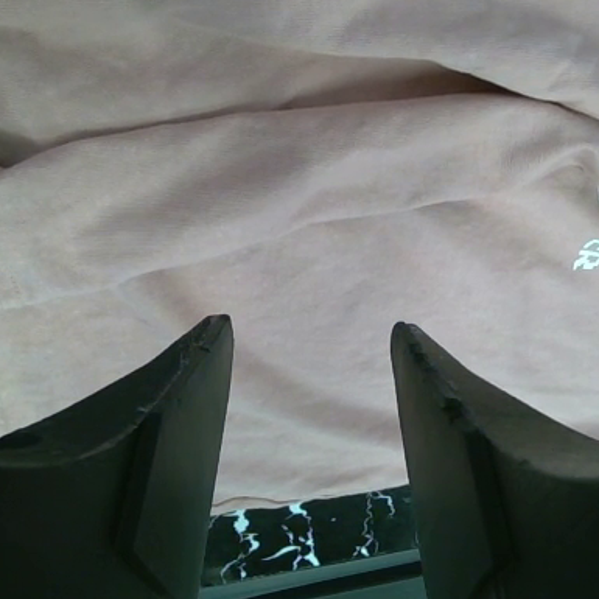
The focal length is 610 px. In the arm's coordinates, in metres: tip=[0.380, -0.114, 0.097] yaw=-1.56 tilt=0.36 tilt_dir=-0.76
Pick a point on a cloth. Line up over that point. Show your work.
Cloth: pixel (520, 134)
Spot straight below the gripper: (266, 205)
Offset right in the picture ~ 0.086 m
Offset up in the picture ~ 0.018 m
Picture right, in the arm's axes = (cos(yaw), sin(yaw)) = (cos(-1.56), sin(-1.56)) = (0.011, -1.000)
Picture up, in the arm's axes = (-sin(yaw), cos(yaw)) = (1.000, 0.011)
Move = offset right * picture right + offset up * picture up = 0.086 * (0.011, -1.000) + 0.018 * (1.000, 0.011) = (0.019, -0.086) m
New position = tip + move = (0.380, -0.114) + (0.019, -0.086) = (0.399, -0.200) m
Distance to move = sqrt(0.019**2 + (-0.086)**2) = 0.088 m
Already lined up (within 0.02 m)? 0.088 >= 0.02, so no
